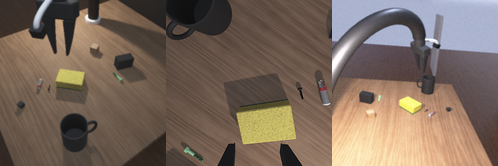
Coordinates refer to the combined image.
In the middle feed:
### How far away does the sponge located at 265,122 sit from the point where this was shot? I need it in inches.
12.1 in

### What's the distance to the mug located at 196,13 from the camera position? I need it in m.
0.323 m

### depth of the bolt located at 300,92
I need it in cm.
32.4 cm

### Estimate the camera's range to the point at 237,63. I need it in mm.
335 mm

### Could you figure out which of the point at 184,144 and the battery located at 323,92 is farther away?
the point at 184,144

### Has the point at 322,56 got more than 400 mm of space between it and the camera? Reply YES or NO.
NO

